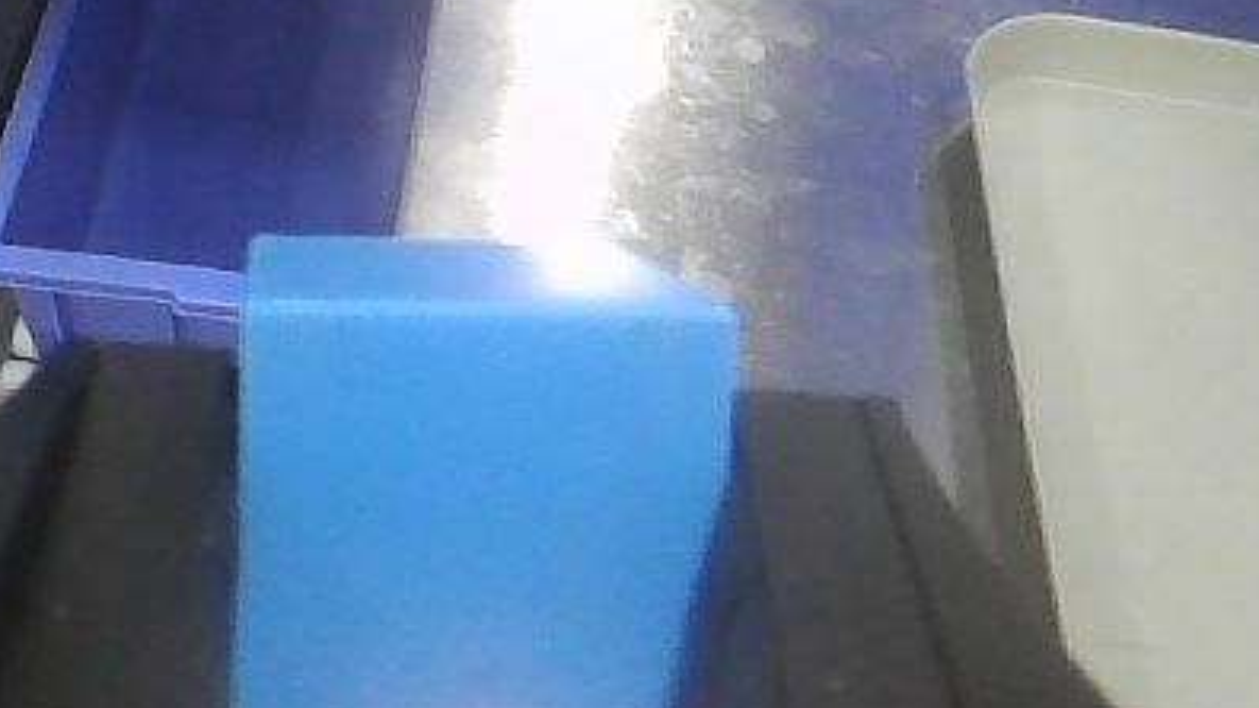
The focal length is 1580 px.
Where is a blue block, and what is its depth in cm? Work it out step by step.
Position in the image: (486, 425)
Opposite edges: (239, 516), (710, 528)
Size in the image = √((710 - 239)² + (528 - 516)²) = 471 px
True size ≈ 3.2 cm
Depth = focal length · true size / size in the image = 1580 · 3.2 / 471 = 10.7 cm
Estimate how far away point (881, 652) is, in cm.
8.9
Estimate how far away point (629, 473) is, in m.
0.108
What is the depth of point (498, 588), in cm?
10.8
